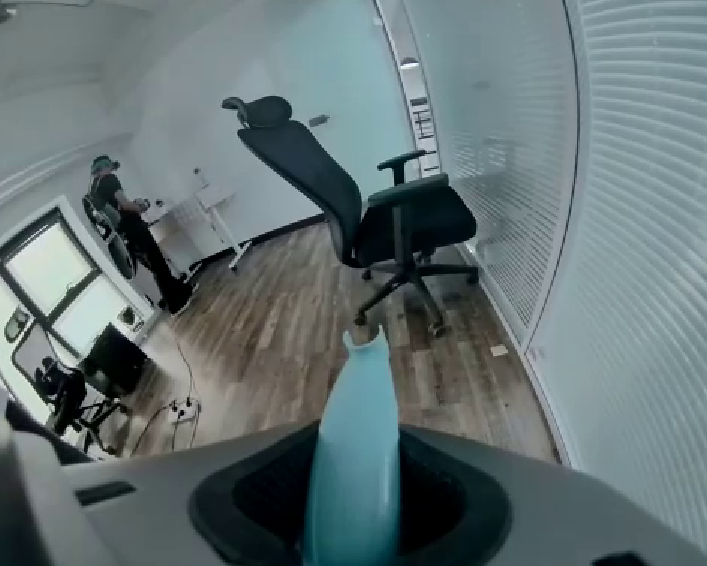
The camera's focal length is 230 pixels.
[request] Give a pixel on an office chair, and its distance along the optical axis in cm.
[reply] 382,214, 105.9 centimeters
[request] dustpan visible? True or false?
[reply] false
